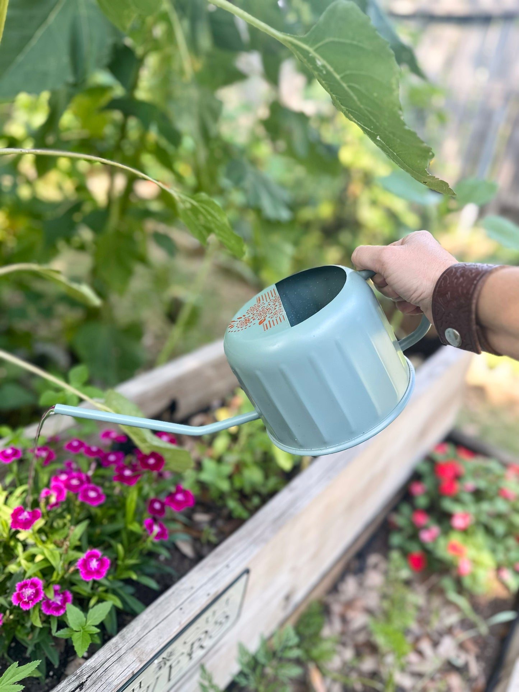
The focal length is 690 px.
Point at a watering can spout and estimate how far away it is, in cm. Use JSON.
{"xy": [153, 423], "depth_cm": 57.4}
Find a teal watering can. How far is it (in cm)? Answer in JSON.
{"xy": [310, 365], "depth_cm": 55.2}
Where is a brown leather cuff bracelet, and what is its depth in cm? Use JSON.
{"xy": [461, 306], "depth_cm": 54.0}
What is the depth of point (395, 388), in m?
0.595
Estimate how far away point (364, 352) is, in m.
0.567
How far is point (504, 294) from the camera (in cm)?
52.3
